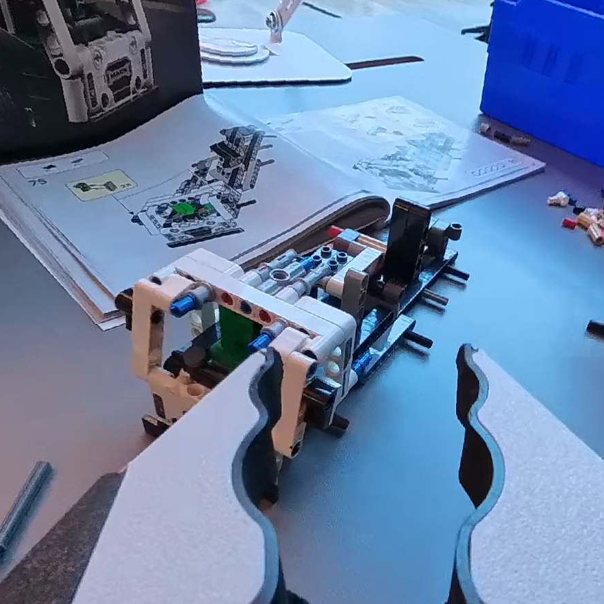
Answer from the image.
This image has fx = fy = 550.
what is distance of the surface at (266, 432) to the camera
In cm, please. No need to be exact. 10 cm, roughly.
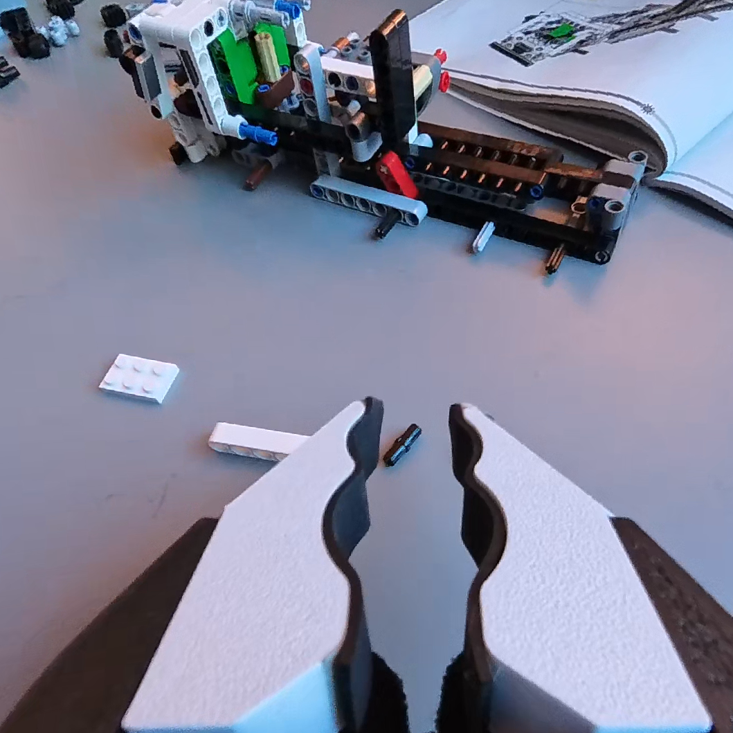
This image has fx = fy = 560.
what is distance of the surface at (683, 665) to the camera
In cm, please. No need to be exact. 6 cm, roughly.
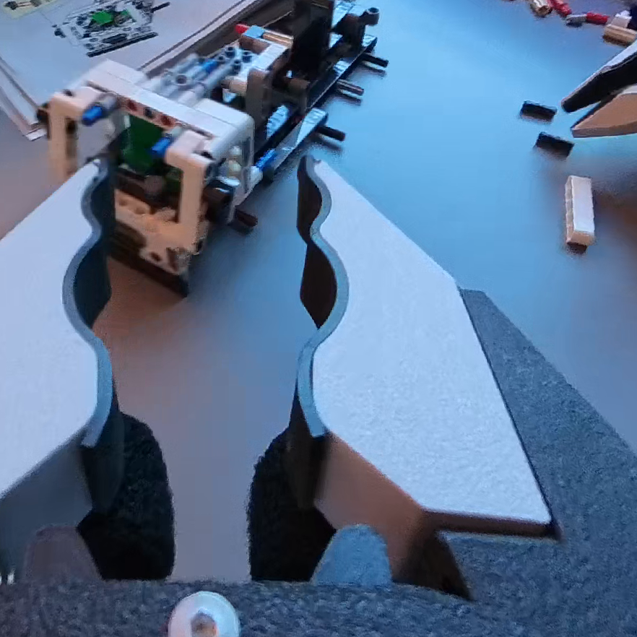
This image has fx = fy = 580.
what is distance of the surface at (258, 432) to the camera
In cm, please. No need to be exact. 20 cm, roughly.
